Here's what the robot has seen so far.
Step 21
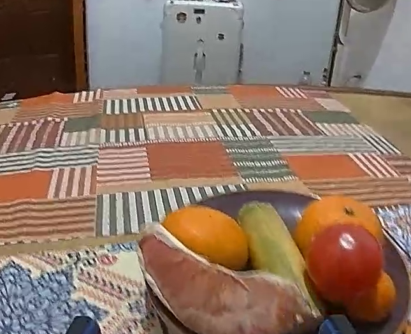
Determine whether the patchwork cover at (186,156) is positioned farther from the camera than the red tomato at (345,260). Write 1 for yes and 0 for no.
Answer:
1
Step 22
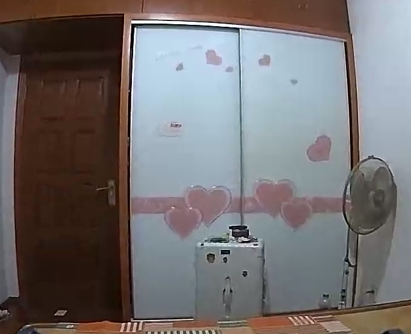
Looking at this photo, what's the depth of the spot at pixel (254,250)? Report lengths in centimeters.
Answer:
202.4
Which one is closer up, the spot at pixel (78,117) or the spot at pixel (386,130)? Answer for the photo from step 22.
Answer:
spot at pixel (386,130)
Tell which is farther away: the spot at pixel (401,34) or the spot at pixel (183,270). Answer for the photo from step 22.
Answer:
spot at pixel (183,270)
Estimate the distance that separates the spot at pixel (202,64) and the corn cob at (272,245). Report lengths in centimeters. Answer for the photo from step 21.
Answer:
162.0
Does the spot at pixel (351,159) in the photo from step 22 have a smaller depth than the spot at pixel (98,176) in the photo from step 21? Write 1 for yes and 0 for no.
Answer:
0
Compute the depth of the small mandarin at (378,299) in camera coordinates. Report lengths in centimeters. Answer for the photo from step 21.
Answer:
21.9
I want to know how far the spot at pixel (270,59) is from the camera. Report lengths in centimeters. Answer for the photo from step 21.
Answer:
223.4
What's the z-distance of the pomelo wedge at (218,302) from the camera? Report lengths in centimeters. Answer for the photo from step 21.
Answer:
20.8
